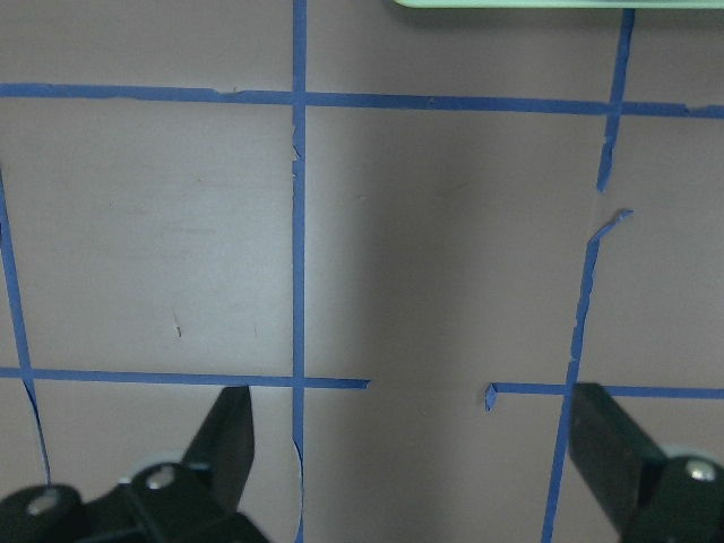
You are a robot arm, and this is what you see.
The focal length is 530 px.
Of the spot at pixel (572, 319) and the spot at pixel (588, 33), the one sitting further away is the spot at pixel (572, 319).
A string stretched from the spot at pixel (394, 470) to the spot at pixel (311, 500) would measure 8.5 centimeters.
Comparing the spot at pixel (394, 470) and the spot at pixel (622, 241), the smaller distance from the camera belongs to the spot at pixel (622, 241).
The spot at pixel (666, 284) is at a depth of 43.9 centimeters.
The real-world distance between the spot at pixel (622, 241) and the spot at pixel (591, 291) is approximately 4.7 centimeters.
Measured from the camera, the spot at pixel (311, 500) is 50.3 centimeters away.
